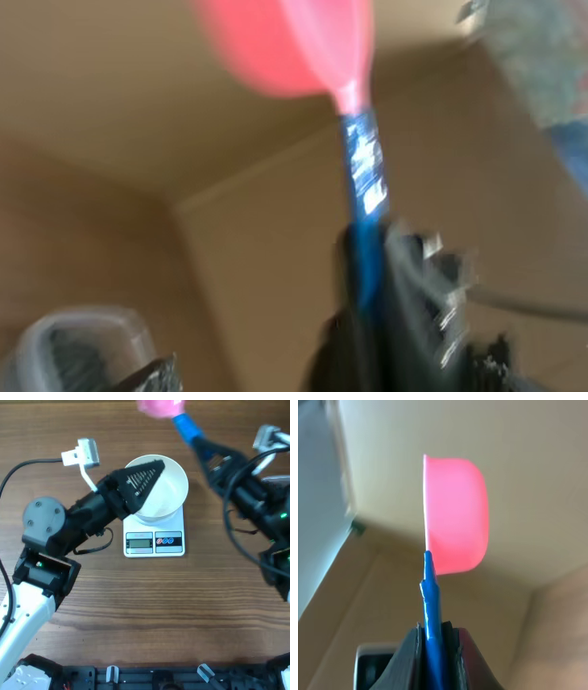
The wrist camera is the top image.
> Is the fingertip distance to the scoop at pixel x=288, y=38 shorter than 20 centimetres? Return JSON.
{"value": true}
